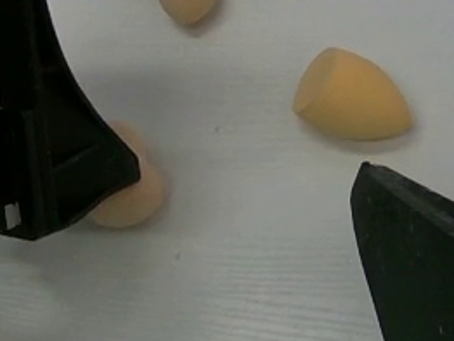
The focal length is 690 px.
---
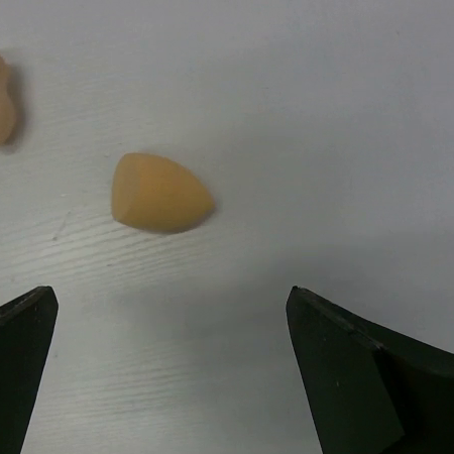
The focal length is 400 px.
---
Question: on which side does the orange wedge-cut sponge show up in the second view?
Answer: left

